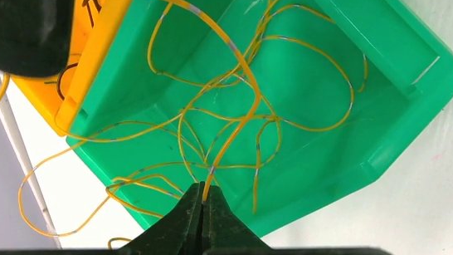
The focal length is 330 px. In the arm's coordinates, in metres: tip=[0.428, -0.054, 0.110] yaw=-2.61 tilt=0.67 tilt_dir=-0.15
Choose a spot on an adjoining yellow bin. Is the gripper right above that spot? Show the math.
Adjoining yellow bin: pixel (90, 40)
Where the gripper would land: (276, 127)
Gap right in the picture ≈ -0.072 m
Gap up in the picture ≈ 0.060 m
Picture right, in the arm's axes = (cos(yaw), sin(yaw)) = (cos(-2.61), sin(-2.61)) = (-0.862, -0.507)
Picture up, in the arm's axes = (-sin(yaw), cos(yaw)) = (0.507, -0.862)
Move = gap right · picture right + gap up · picture up = -0.072 · (-0.862, -0.507) + 0.060 · (0.507, -0.862) = (0.092, -0.015) m
Target = tip + move = (0.428, -0.054) + (0.092, -0.015) = (0.520, -0.069) m
Distance to move = √(0.092² + (-0.015)²) = 0.093 m
Lined up (within 0.02 m)? 0.093 ≥ 0.02, so no
